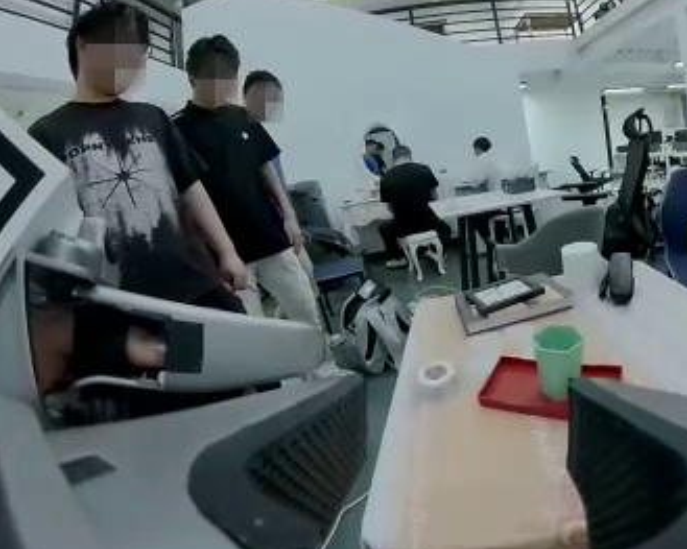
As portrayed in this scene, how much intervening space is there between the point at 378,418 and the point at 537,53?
5.28m

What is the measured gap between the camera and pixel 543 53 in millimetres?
3427

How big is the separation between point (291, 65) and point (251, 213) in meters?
2.37

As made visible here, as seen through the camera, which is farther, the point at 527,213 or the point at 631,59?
the point at 631,59

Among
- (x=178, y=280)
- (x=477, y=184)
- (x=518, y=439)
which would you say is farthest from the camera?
(x=477, y=184)

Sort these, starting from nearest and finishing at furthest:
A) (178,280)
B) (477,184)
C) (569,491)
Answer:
(569,491) < (178,280) < (477,184)

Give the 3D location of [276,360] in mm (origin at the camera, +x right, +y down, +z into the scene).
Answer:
(-29, 36, 142)

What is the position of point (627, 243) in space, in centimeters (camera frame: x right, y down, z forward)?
(144.4, -11.7, 118.8)

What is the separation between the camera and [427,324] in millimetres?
688

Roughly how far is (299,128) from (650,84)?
5.75 meters

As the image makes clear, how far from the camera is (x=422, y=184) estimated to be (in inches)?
93.56

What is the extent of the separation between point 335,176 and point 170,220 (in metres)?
2.46

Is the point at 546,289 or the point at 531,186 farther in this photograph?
the point at 531,186

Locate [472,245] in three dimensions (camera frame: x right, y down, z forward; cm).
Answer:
(65.4, -14.1, 152.8)

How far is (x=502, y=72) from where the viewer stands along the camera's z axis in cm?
260.5

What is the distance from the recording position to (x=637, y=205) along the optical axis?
3.558 feet

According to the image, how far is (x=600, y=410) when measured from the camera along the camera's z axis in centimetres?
5.9

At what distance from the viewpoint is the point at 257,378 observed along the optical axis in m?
0.14

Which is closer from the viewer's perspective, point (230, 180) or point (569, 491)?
point (569, 491)

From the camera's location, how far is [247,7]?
8.931 ft

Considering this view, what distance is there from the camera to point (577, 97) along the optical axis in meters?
3.81

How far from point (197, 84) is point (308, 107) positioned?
2015mm

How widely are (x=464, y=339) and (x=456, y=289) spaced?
5.903ft
